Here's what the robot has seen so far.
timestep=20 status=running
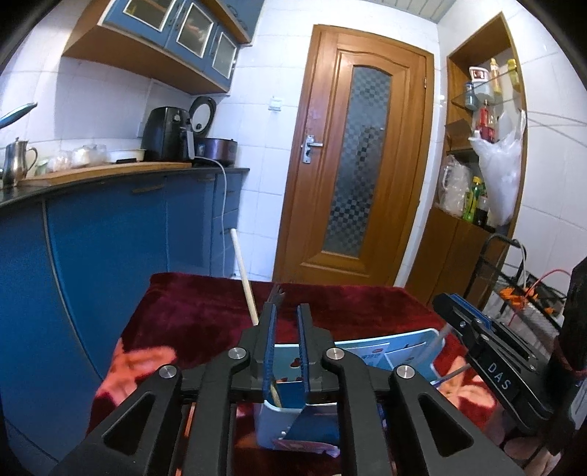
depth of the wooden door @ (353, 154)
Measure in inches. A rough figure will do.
Approximately 50 in.
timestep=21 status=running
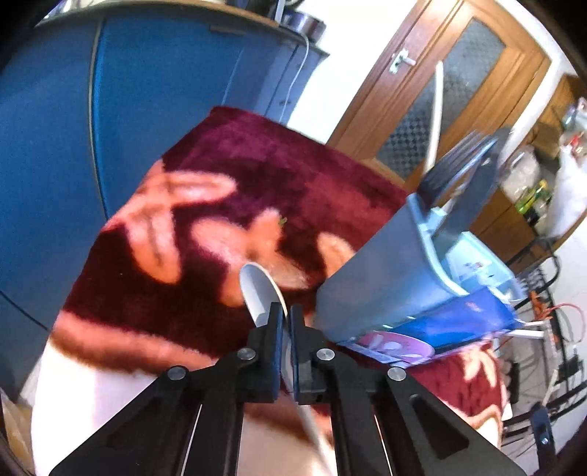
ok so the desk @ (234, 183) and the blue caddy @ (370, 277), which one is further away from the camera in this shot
The desk.
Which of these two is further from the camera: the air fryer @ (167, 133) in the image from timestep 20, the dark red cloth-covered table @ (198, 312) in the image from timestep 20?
The air fryer.
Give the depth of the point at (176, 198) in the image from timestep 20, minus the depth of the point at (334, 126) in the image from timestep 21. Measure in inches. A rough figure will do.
-19 in.
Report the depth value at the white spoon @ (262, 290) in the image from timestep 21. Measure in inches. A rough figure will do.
Approximately 6 in.
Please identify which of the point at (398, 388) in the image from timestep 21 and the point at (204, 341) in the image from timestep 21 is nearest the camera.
The point at (398, 388) in the image from timestep 21.
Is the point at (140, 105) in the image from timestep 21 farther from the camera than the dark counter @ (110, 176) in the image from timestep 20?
Nope.
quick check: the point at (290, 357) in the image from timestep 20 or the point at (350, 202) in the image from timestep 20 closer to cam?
The point at (290, 357) in the image from timestep 20.
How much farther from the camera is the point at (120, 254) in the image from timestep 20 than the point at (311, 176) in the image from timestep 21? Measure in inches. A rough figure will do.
10 in.
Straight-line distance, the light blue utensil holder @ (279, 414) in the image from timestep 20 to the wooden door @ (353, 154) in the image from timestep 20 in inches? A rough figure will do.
Approximately 55 in.
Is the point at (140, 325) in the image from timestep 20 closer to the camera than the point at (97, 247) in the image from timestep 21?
Nope.
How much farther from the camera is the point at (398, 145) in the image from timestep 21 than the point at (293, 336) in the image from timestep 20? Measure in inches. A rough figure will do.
32 in.
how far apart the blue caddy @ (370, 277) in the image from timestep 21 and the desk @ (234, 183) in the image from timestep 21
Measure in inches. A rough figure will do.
Approximately 6 in.
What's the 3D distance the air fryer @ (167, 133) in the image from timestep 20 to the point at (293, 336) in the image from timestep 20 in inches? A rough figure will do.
Approximately 39 in.
